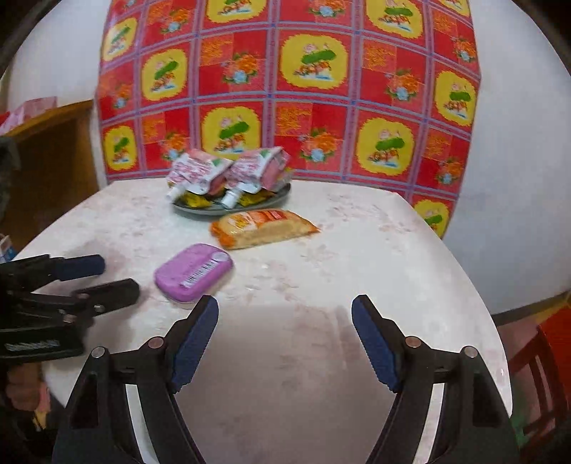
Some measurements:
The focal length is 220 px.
Does moving the purple tin at 189,276 to where the plate at 217,210 is mean moving it farther from the camera or closer to the camera?
=> farther
the spot where the purple tin at 189,276 is: what camera-relative move (left/right, up/down, forward/back) gets the orange rice-cracker packet at 246,229 there?
=> left: 0.033 m, then down: 0.035 m, then back: 0.052 m
